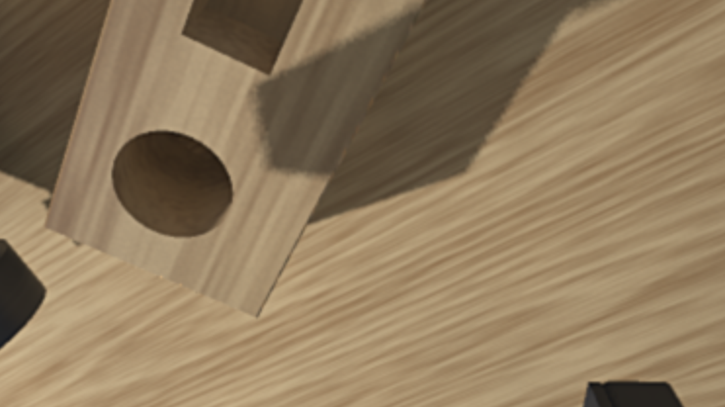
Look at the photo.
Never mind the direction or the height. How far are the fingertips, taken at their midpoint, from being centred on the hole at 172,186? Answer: 2.7 cm
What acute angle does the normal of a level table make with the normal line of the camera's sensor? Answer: 32°
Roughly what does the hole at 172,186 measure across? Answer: 2.2 cm
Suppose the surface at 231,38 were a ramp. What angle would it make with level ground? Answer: 90°
